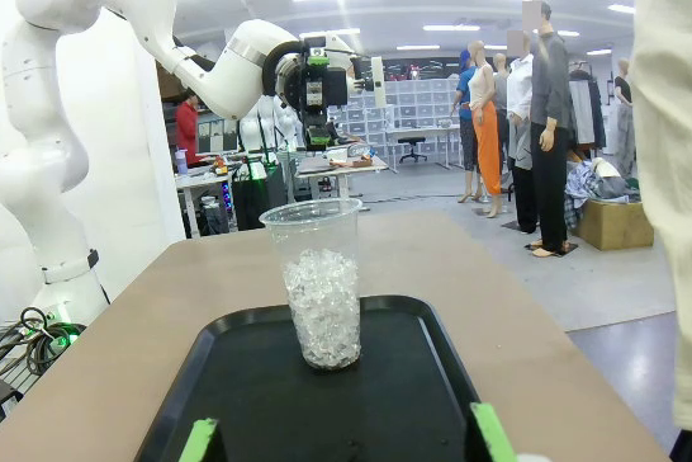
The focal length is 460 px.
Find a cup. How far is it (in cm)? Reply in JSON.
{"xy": [313, 232], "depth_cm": 36.0}
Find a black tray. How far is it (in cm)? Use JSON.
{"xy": [347, 460], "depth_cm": 29.6}
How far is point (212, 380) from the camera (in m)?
0.423
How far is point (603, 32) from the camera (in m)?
4.582
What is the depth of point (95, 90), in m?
1.681
